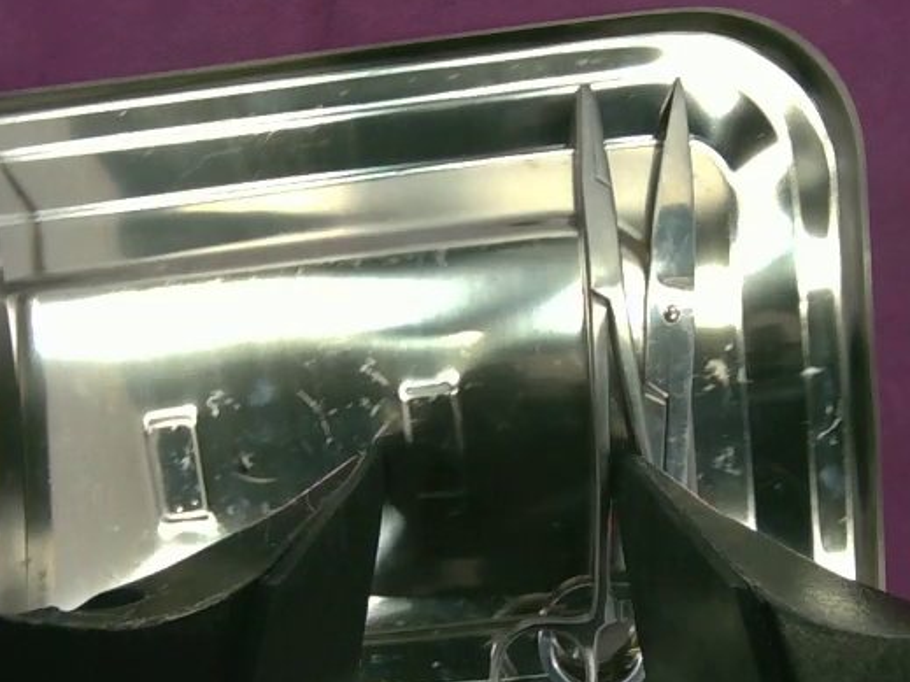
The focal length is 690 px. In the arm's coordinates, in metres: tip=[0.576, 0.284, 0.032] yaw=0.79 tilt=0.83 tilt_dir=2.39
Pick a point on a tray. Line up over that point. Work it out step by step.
Tray: at (267, 263)
Spot straight below the gripper: (499, 470)
Gap right in the picture ≈ -0.049 m
Gap up in the picture ≈ 0.045 m
Picture right, in the arm's axes = (cos(yaw), sin(yaw)) = (cos(0.79), sin(0.79)) = (0.704, 0.710)
Picture up, in the arm's axes = (-sin(yaw), cos(yaw)) = (-0.710, 0.704)
Move = gap right * picture right + gap up * picture up = -0.049 * (0.704, 0.710) + 0.045 * (-0.710, 0.704) = (-0.066, -0.003) m
New position = tip + move = (0.576, 0.284) + (-0.066, -0.003) = (0.510, 0.281) m
Distance to move = sqrt((-0.066)^2 + (-0.003)^2) = 0.066 m
Lined up to begin with (within 0.02 m)? 0.066 >= 0.02, so no
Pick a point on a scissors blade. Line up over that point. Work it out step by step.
Scissors blade: at (668, 342)
Spot straight below the gripper: (499, 470)
Gap right in the picture ≈ 0.036 m
Gap up in the picture ≈ 0.029 m
Picture right, in the arm's axes = (cos(yaw), sin(yaw)) = (cos(0.79), sin(0.79)) = (0.704, 0.710)
Picture up, in the arm's axes = (-sin(yaw), cos(yaw)) = (-0.710, 0.704)
Move = gap right * picture right + gap up * picture up = 0.036 * (0.704, 0.710) + 0.029 * (-0.710, 0.704) = (0.005, 0.046) m
New position = tip + move = (0.576, 0.284) + (0.005, 0.046) = (0.581, 0.330) m
Distance to move = sqrt(0.005^2 + 0.046^2) = 0.046 m
Lined up to begin with (within 0.02 m)? 0.046 >= 0.02, so no
